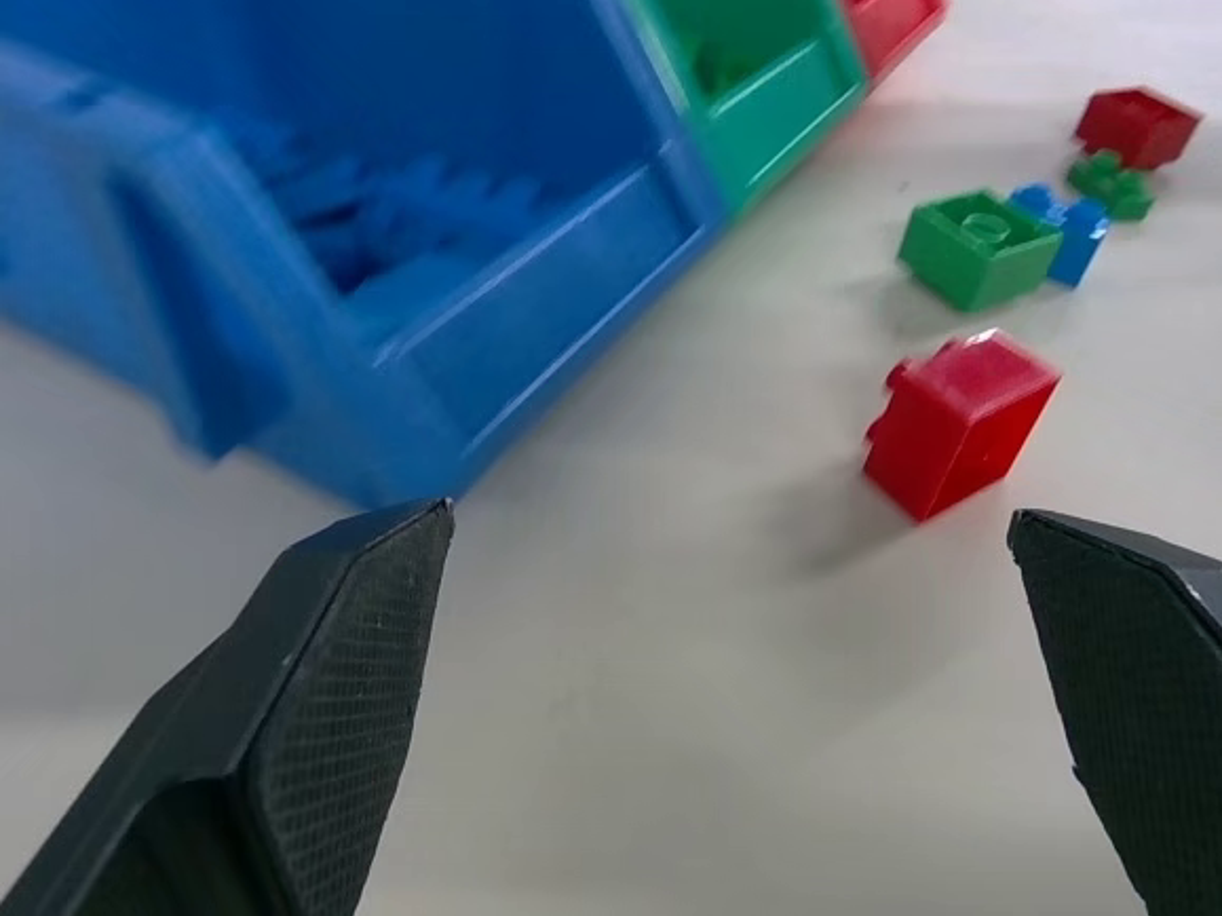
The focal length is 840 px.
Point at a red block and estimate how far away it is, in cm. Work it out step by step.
Position in the image: (950, 435)
Endpoints: (895, 499), (1008, 339)
Apparent size = sqrt((1008 - 895)**2 + (499 - 339)**2) = 196 px
Physical size ~ 4.4 cm
Depth = focal length * physical size / apparent size = 840 * 4.4 / 196 = 18.9 cm
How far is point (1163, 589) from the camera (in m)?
0.074
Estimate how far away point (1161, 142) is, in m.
0.332
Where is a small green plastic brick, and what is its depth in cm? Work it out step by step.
Position in the image: (974, 245)
Endpoints: (913, 217), (1037, 285)
Apparent size = sqrt((1037 - 913)**2 + (285 - 217)**2) = 141 px
Physical size ~ 4.5 cm
Depth = focal length * physical size / apparent size = 840 * 4.5 / 141 = 26.8 cm
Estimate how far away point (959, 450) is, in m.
0.175
